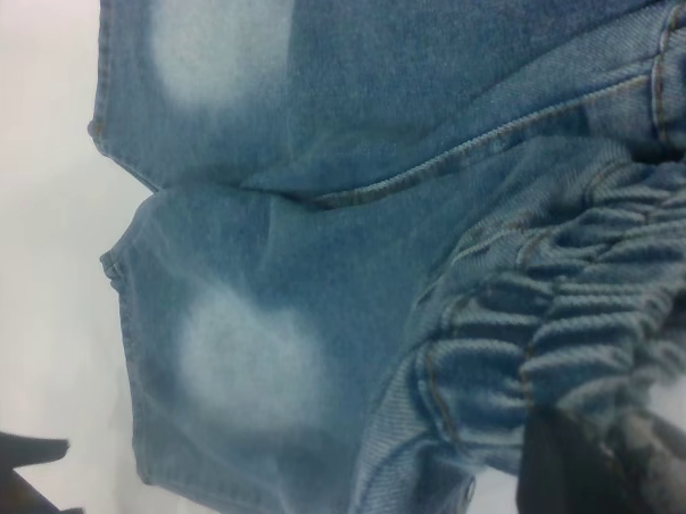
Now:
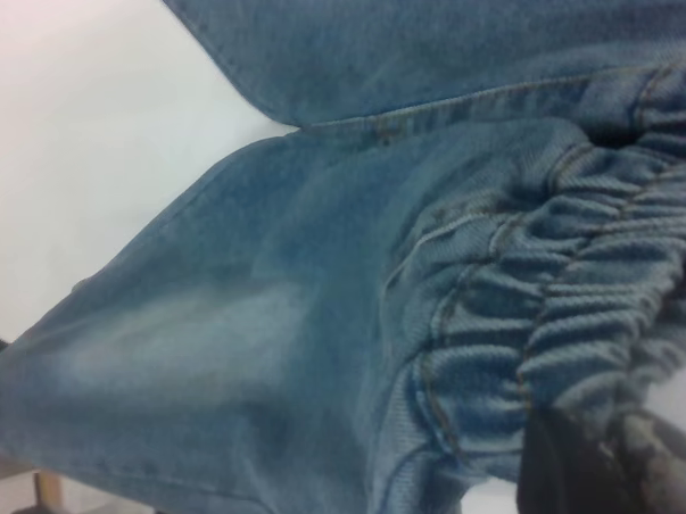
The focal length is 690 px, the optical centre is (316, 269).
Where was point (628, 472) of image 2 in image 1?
on the gripper
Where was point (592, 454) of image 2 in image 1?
on the gripper
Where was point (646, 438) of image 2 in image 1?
on the gripper
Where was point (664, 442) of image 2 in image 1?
on the gripper
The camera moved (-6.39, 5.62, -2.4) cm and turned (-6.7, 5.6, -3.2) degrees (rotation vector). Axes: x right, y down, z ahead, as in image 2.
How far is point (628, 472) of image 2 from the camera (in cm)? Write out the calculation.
In image 1: it moves with the camera, so can't triangulate
Depth by eye ≈ 11.8 cm
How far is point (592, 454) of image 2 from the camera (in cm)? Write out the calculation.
In image 1: it moves with the camera, so can't triangulate
Depth by eye ≈ 10.4 cm
